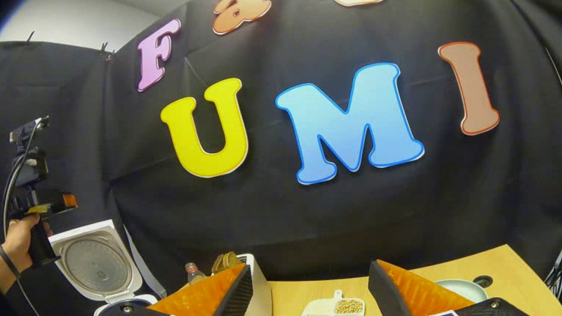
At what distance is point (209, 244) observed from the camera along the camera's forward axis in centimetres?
77.4

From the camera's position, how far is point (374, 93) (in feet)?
1.899

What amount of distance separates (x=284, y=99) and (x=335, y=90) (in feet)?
0.487

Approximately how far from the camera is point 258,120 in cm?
69.5

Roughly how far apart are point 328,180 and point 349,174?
59mm

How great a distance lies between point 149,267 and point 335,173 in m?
0.950

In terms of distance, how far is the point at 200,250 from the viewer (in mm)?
791

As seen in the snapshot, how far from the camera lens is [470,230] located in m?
0.489

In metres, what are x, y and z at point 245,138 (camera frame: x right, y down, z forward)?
(-0.106, -0.067, 0.704)

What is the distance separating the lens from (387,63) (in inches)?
22.20

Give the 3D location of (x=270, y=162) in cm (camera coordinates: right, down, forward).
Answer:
(-3.0, 1.4, 68.6)

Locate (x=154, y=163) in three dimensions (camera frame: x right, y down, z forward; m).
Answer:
(-0.484, 0.018, 0.817)

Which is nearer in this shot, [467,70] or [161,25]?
[467,70]

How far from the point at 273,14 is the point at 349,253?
90.1cm

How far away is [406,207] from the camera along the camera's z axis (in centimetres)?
55.9

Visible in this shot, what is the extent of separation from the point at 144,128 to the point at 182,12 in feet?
1.985

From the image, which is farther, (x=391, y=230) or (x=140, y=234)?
(x=140, y=234)

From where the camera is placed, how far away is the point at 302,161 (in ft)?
2.148

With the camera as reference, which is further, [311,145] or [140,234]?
[140,234]

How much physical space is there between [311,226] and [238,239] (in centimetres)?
25.6

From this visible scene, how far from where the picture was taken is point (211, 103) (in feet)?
2.450
